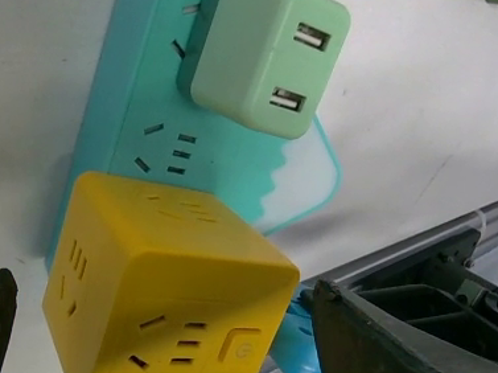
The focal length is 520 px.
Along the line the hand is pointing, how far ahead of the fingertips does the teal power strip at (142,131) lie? Close to 5.9 centimeters.
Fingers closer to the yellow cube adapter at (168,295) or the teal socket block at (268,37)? That's the yellow cube adapter.
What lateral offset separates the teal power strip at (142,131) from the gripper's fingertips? 0.9 centimeters to the left or so.
